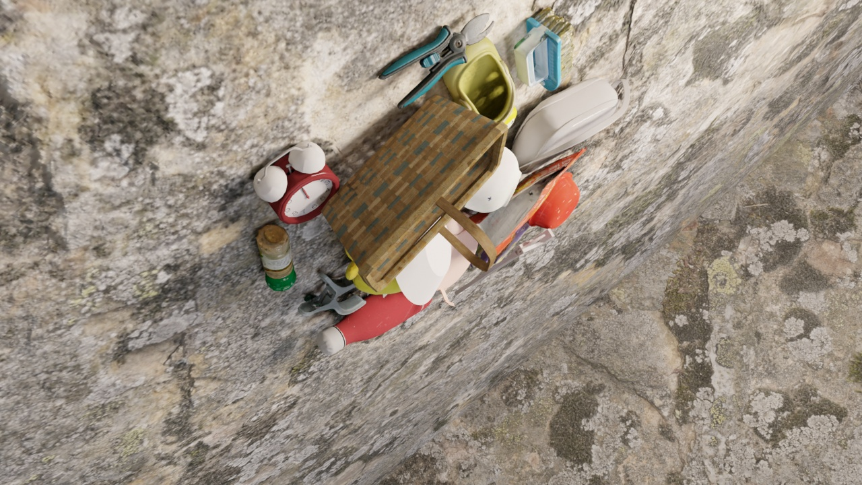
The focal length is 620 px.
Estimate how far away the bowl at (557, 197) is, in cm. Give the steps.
Edge pixels: (571, 173), (532, 226)
Real size parallel to the image plane ≈ 12.9 cm
Size in pixels = √((571 − 532)² + (226 − 173)²) = 66 px
Depth = focal length × real size ÷ size in pixels = 620 × 12.9 ÷ 66 = 121.2 cm
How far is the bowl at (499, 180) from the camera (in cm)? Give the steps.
Edge pixels: (513, 153), (473, 212)
Real size parallel to the image plane ≈ 11.2 cm
Size in pixels = √((513 − 473)² + (212 − 153)²) = 71 px
Depth = focal length × real size ÷ size in pixels = 620 × 11.2 ÷ 71 = 97.8 cm
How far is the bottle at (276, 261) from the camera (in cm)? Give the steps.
Edge pixels: (269, 223), (283, 290)
Real size parallel to the image plane ≈ 8.9 cm
Size in pixels = √((283 − 269)² + (290 − 223)²) = 68 px
Depth = focal length × real size ÷ size in pixels = 620 × 8.9 ÷ 68 = 81.1 cm
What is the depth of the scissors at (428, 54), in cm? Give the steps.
Edge pixels: (489, 14), (399, 108)
Real size parallel to the image plane ≈ 14.8 cm
Size in pixels = √((489 − 399)² + (108 − 14)²) = 130 px
Depth = focal length × real size ÷ size in pixels = 620 × 14.8 ÷ 130 = 70.6 cm
